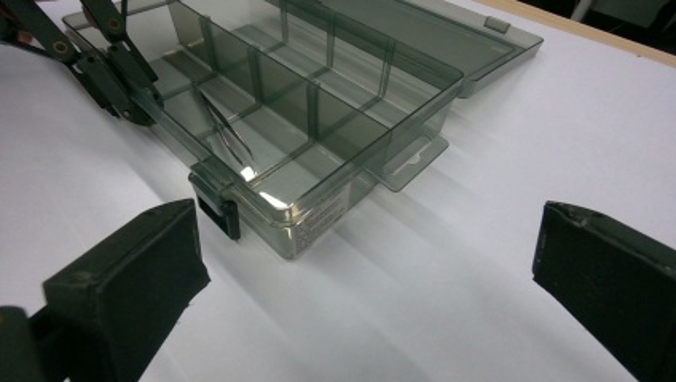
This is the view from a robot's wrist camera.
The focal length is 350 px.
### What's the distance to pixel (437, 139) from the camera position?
161 millimetres.

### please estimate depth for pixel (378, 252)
159 millimetres.

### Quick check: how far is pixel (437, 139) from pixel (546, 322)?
90 millimetres.

